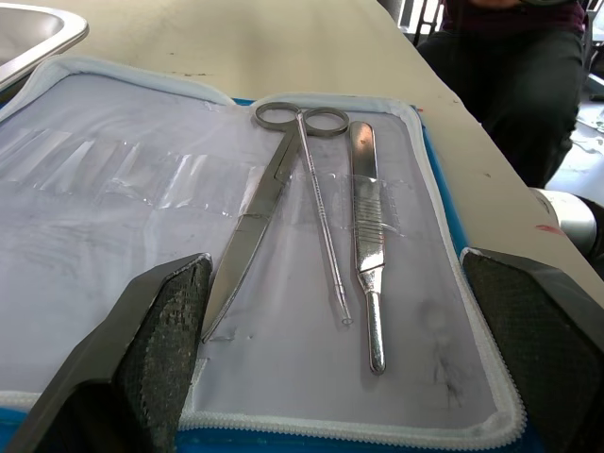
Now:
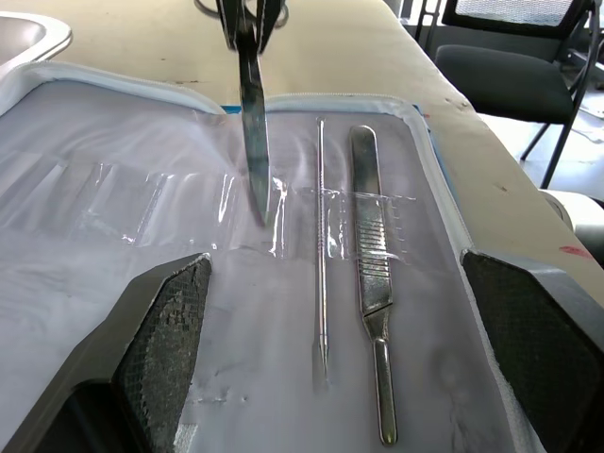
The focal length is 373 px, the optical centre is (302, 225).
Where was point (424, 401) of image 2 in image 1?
[409, 341]
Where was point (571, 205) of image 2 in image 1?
[558, 206]
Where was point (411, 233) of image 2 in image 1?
[403, 209]
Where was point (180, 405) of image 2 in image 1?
on the gripper
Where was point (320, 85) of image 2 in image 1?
[324, 83]
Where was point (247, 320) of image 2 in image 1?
[255, 273]
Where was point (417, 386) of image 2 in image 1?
[403, 329]
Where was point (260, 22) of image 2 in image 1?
moved
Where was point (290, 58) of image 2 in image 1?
[296, 58]
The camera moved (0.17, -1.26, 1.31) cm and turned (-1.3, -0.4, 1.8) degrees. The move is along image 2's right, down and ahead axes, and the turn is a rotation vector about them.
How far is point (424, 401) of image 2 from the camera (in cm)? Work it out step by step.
Match in image 1: (409, 341)
Lens distortion: small
Corrected for the turn = (409, 341) rotated by (1.3, 0.4, -1.8) degrees = (415, 329)
Parallax in y = 329 − 401 = -72 px
Pixels from centre = 329 − 225 = 104 px
Depth = (focal length × move down − pixels from centre × move ahead) ÷ parallax = (373 × (-1.26) − 104 × 1.31) ÷ (-72) = (-469.98 − 136.24) ÷ (-72) = -606.22 ÷ (-72) = 8.4 cm
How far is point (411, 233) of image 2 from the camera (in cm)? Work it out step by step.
Match in image 1: (403, 209)
Lens distortion: small
Corrected for the turn = (403, 209) rotated by (1.3, 0.4, -1.8) degrees = (405, 197)
Parallax in y = 197 − 233 = -36 px
Pixels from centre = 197 − 225 = -28 px
Depth = (focal length × move down − pixels from centre × move ahead) ÷ parallax = (373 × (-1.26) − (-28) × 1.31) ÷ (-36) = (-469.98 − (-36.68)) ÷ (-36) = -433.3 ÷ (-36) = 12.0 cm
